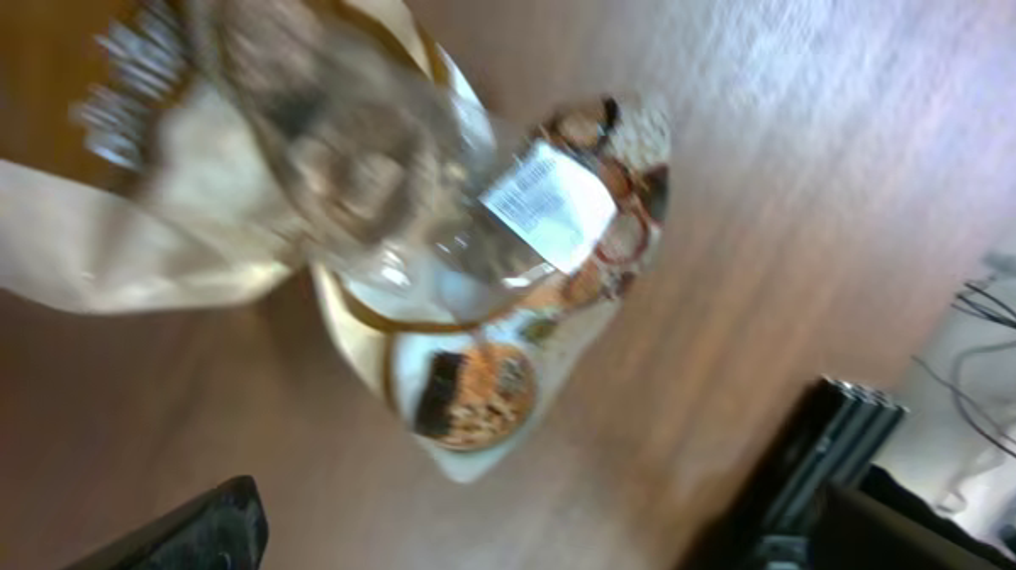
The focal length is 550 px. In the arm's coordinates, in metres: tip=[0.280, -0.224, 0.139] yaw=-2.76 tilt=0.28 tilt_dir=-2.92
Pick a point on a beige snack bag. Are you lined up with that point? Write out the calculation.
Beige snack bag: pixel (250, 138)
Where the gripper would land: (452, 269)
Gap right in the picture: about -0.055 m
Gap up in the picture: about 0.044 m
Picture right, in the arm's axes = (cos(yaw), sin(yaw)) = (cos(-2.76), sin(-2.76)) = (-0.928, -0.372)
Picture up, in the arm's axes = (-sin(yaw), cos(yaw)) = (0.372, -0.928)
Move = gap right * picture right + gap up * picture up = -0.055 * (-0.928, -0.372) + 0.044 * (0.372, -0.928) = (0.067, -0.020) m
New position = tip + move = (0.280, -0.224) + (0.067, -0.020) = (0.347, -0.244) m
Length of the move = sqrt(0.067^2 + (-0.020)^2) = 0.070 m
Lined up (within 0.02 m)? 0.070 >= 0.02, so no
